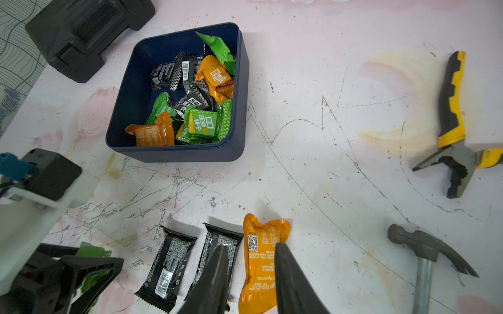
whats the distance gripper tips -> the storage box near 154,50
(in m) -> 0.347
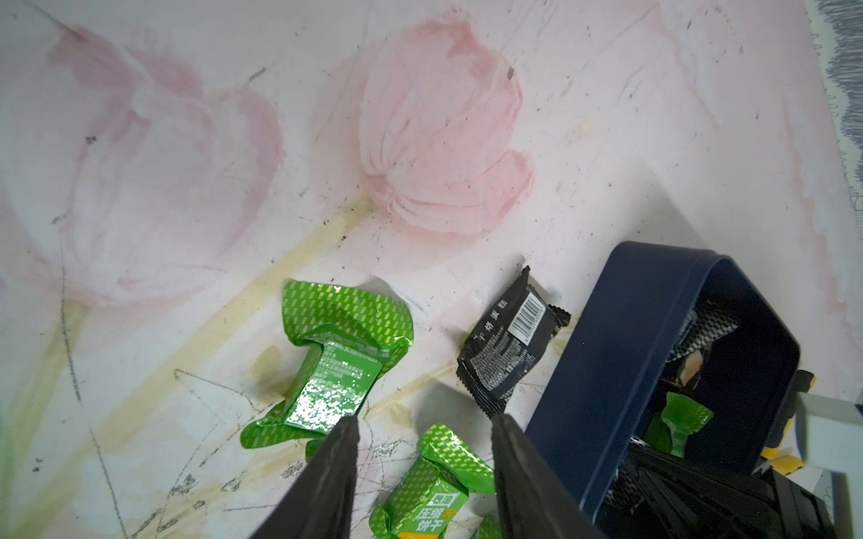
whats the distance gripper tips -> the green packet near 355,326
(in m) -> 0.075
